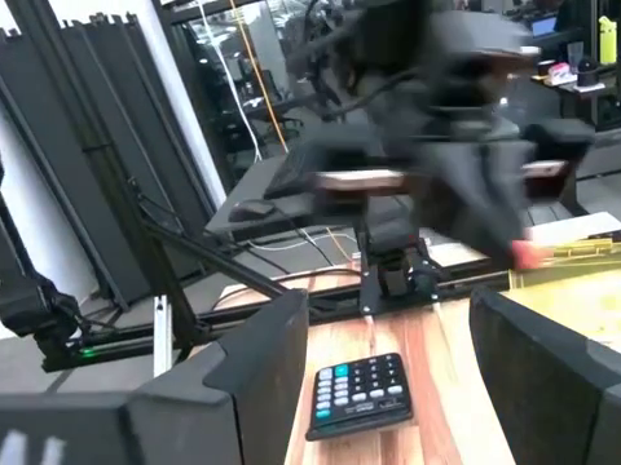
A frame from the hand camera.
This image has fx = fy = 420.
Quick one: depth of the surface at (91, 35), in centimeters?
About 277.2cm from the camera.

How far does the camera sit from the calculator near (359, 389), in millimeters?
Approximately 497mm.

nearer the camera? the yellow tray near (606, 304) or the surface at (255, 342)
The surface at (255, 342) is closer.

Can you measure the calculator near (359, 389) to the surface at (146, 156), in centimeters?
It's about 284.9cm.

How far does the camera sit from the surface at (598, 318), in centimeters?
Somewhere near 50.6cm.

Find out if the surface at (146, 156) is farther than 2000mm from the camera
Yes

